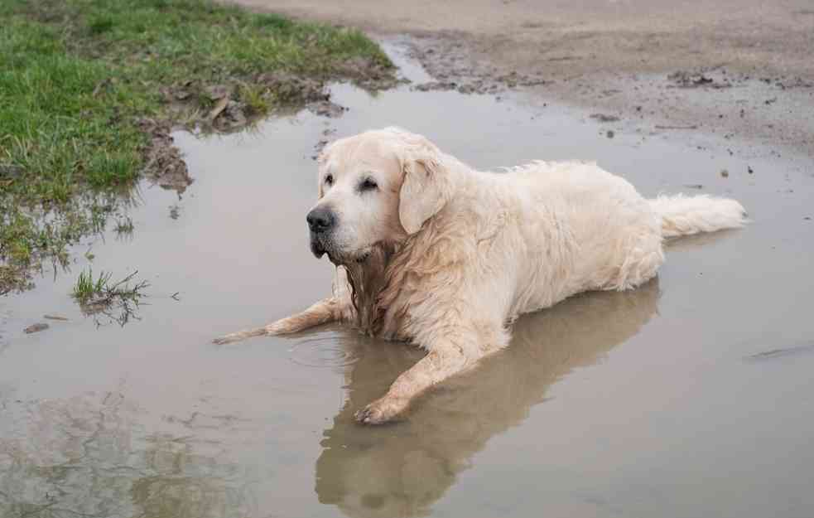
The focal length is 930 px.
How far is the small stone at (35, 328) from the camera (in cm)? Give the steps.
Edges: (23, 330), (49, 324)
True size ≈ 15.5 cm
Size in pixels = √((49 − 23)² + (330 − 324)²) = 27 px
Distance from the camera = focal length × true size / size in pixels = 930 × 15.5 / 27 = 533.9 cm
